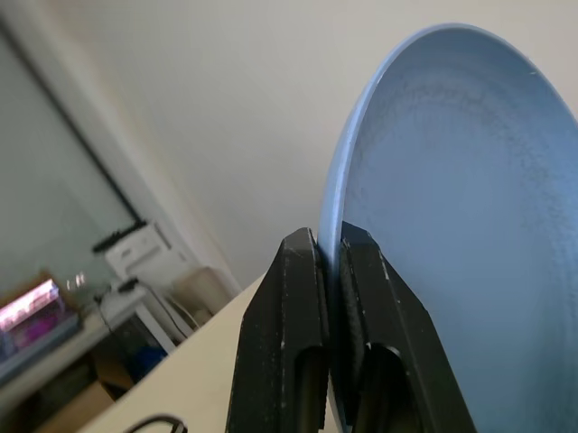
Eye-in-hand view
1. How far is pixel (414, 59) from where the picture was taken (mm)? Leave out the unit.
126
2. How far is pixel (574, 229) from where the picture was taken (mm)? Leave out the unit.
186
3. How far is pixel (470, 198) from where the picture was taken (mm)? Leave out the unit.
164
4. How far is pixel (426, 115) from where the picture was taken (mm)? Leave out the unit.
144
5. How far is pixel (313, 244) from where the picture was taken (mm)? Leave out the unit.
81
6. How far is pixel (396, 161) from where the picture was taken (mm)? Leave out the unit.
133
